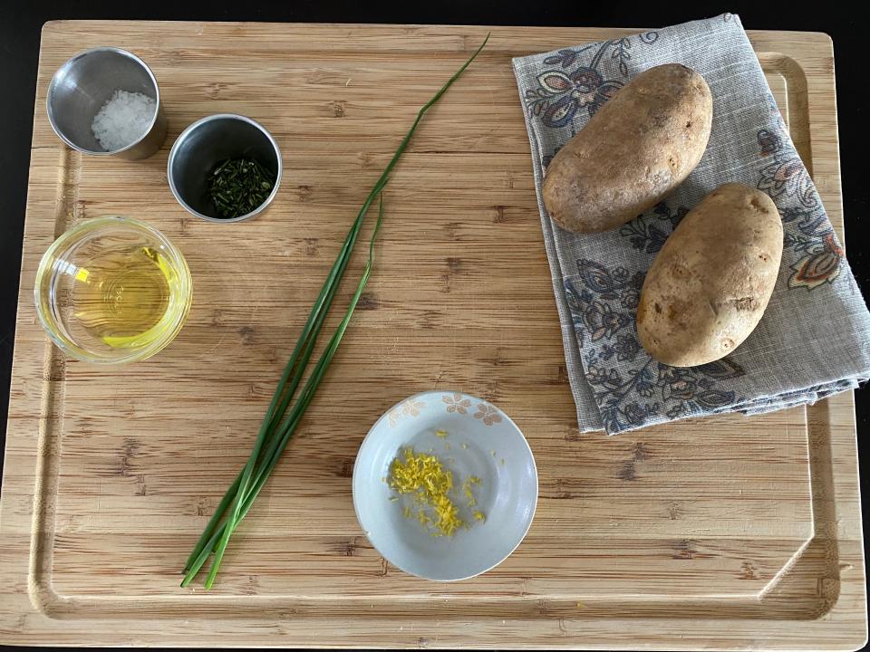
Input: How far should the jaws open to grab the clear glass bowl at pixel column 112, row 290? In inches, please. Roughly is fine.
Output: Approx. 3 in
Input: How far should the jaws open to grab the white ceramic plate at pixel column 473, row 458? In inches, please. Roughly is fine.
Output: Approx. 4 in
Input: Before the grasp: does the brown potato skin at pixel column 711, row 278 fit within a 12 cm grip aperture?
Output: Yes
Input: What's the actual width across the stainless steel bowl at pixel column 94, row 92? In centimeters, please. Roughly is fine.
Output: Approx. 6 cm
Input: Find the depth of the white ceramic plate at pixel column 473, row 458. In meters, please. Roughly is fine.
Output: Approx. 0.55 m
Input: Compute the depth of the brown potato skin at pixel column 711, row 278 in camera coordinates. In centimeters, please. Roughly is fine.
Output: Approx. 50 cm
